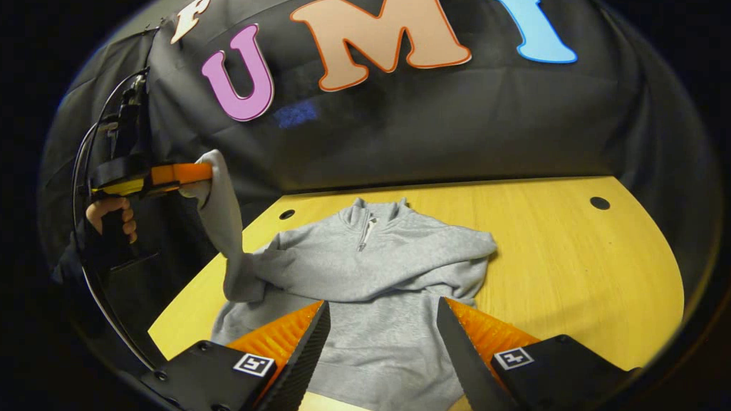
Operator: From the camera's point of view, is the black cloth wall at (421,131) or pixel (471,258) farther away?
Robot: The black cloth wall at (421,131).
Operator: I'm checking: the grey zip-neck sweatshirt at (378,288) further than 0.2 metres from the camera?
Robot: Yes.
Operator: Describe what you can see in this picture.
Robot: A grey zip-neck sweatshirt lies on a yellow table while a hand-held gripper on the left lifts one of its sleeves, with colourful letters on a black cloth backdrop behind.
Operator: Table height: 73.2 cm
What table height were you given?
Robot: 73.2 cm
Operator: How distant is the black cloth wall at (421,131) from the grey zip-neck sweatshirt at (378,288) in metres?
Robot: 0.399 metres.
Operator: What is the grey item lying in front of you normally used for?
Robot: Wearing to keep warm
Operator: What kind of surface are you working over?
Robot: It is a yellow, wood-look tabletop with a black cloth backdrop behind it.
